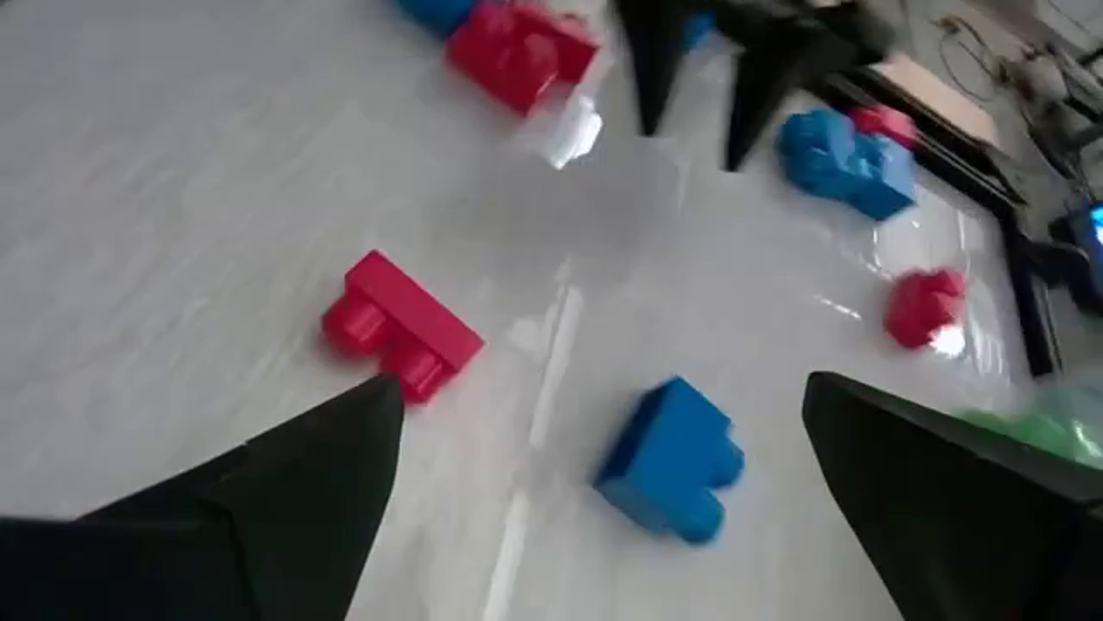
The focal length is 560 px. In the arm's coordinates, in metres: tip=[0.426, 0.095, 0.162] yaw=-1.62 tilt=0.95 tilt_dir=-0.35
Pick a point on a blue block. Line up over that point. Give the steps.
Blue block: at (676, 457)
Where the gripper would land: (430, 529)
Offset right in the image ≈ 0.107 m
Offset up in the image ≈ 0.035 m
Image right, in the arm's axes = (cos(yaw), sin(yaw)) = (cos(-1.62), sin(-1.62)) = (-0.049, -0.999)
Image up, in the arm's axes = (-sin(yaw), cos(yaw)) = (0.999, -0.049)
Move = offset right × image right + offset up × image up = 0.107 × (-0.049, -0.999) + 0.035 × (0.999, -0.049) = (0.030, -0.109) m
Target = tip + move = (0.426, 0.095) + (0.030, -0.109) = (0.456, -0.014) m
Distance to move = √(0.030² + (-0.109)²) = 0.113 m
Lined up before the move (within 0.02 m)? 0.113 ≥ 0.02, so no
